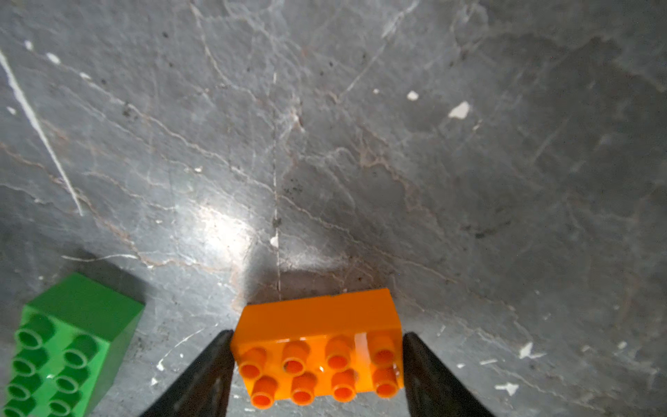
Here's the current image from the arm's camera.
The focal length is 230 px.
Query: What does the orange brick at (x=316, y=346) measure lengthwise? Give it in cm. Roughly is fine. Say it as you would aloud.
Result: six centimetres
